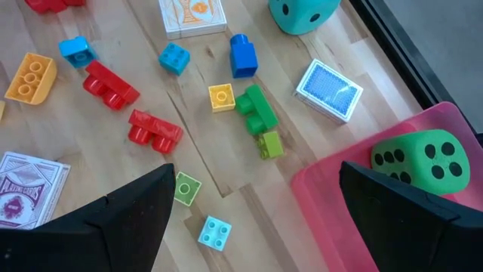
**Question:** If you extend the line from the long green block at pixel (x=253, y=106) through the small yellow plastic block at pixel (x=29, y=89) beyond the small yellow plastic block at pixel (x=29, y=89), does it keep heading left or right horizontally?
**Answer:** left

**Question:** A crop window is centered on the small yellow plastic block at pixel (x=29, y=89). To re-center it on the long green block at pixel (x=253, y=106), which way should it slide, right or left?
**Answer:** right

